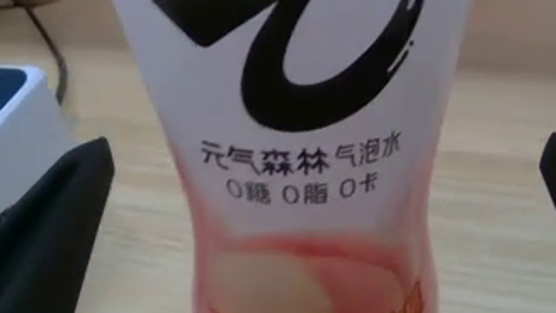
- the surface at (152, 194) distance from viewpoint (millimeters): 263
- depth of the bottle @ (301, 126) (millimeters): 86
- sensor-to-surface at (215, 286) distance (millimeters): 122
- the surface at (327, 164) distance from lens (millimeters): 92
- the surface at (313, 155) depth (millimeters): 90
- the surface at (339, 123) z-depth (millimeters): 86
